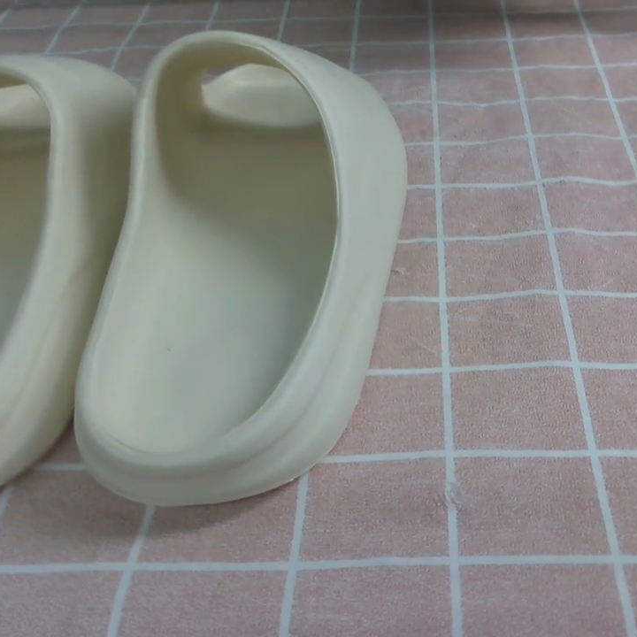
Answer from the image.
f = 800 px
<question>Check whether the width of the cream slides is under 220 millimetres.</question>
<answer>Yes.</answer>
